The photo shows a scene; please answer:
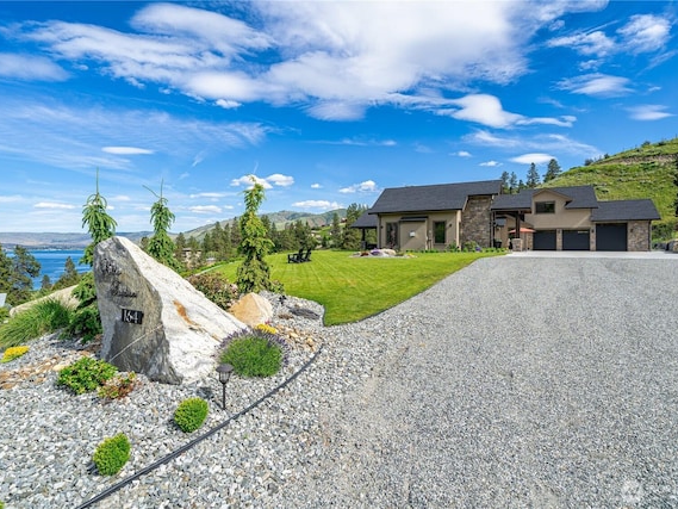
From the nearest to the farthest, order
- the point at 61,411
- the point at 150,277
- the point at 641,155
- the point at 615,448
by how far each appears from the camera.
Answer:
the point at 615,448, the point at 61,411, the point at 150,277, the point at 641,155

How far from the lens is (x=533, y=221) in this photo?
33.9m

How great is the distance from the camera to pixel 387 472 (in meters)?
4.16

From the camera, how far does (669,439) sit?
432 cm

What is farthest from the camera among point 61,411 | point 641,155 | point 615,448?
point 641,155

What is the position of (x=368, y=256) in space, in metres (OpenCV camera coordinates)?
(2.26, 0.19, 26.54)

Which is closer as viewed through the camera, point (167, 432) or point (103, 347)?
point (167, 432)

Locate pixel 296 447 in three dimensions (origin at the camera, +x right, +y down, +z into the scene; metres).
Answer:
(-0.56, 2.56, 4.70)

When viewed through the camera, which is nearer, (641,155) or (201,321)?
(201,321)

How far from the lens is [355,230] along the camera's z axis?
42.8 m

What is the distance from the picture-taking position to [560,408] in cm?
520

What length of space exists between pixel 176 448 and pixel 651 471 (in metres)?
5.51

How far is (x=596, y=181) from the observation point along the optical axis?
67.3 meters

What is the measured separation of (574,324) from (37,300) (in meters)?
15.4

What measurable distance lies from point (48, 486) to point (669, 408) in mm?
7921

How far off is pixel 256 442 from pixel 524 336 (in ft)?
21.1

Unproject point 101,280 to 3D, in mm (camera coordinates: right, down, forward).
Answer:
(-4500, 502, 6858)

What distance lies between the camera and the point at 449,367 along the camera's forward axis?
6802 mm

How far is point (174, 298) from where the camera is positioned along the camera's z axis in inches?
255

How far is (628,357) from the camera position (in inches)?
266

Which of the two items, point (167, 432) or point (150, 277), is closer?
point (167, 432)

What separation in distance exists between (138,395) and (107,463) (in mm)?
1638

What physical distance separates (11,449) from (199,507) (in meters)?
2.55
